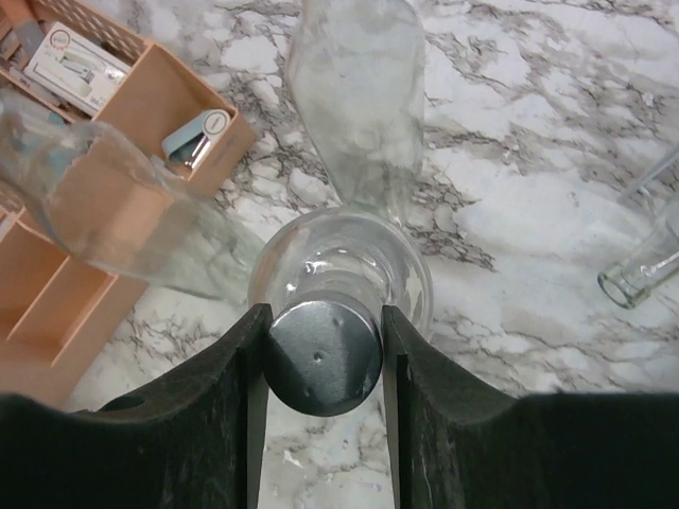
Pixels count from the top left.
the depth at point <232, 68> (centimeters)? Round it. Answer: around 43 centimeters
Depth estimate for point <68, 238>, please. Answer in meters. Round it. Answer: around 0.19 meters
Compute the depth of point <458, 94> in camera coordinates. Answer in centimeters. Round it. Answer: around 39 centimeters
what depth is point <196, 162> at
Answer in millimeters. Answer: around 384 millimeters
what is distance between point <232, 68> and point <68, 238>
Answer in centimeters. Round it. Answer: around 29 centimeters
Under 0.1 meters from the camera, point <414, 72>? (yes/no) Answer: no
